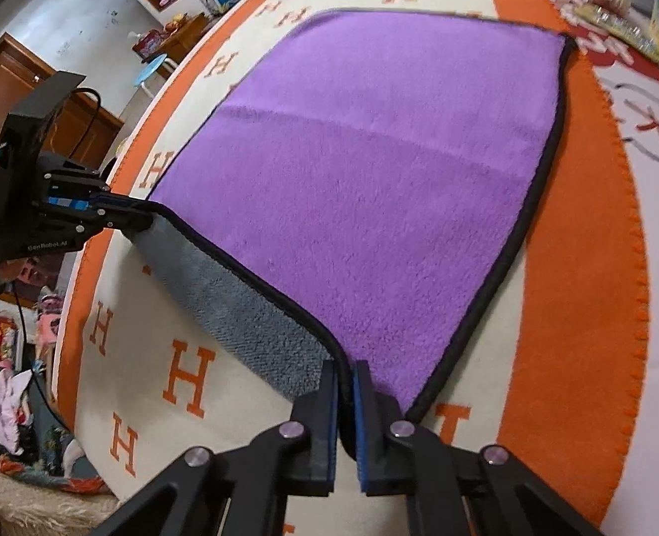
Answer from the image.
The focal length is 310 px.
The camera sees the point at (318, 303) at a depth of 0.156 meters.
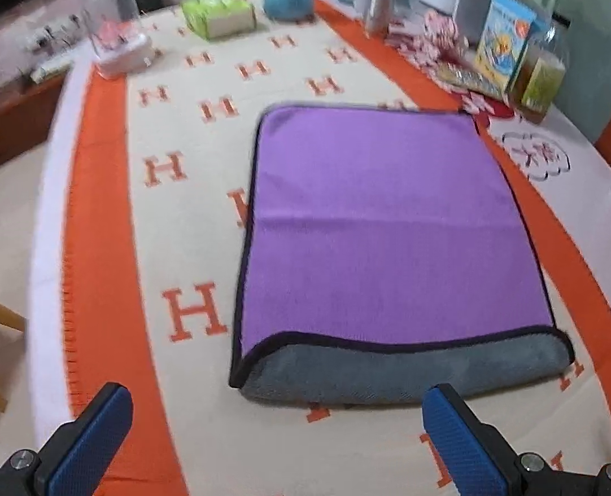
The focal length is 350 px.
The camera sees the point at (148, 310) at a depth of 0.257 meters.
